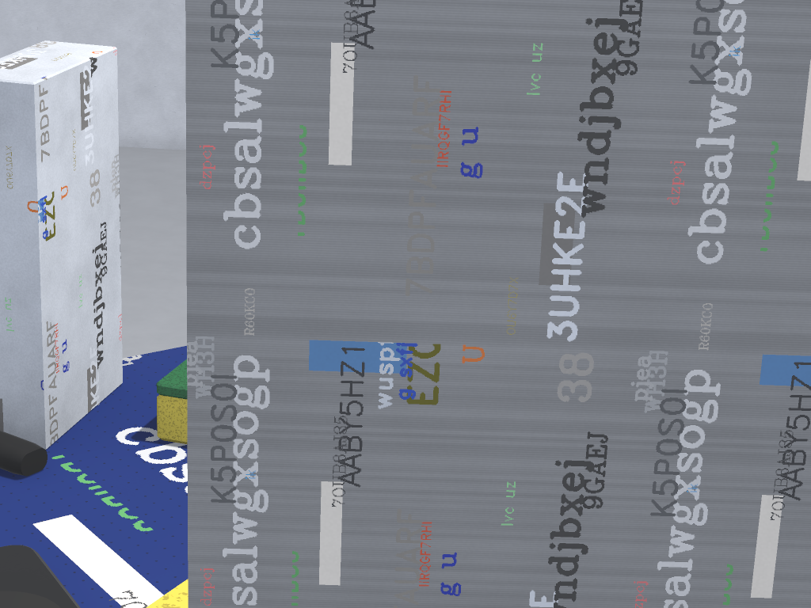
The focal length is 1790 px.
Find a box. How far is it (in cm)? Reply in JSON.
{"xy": [59, 237], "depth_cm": 81.2}
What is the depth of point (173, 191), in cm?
386.8
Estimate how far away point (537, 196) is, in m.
0.41
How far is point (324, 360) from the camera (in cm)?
42.5
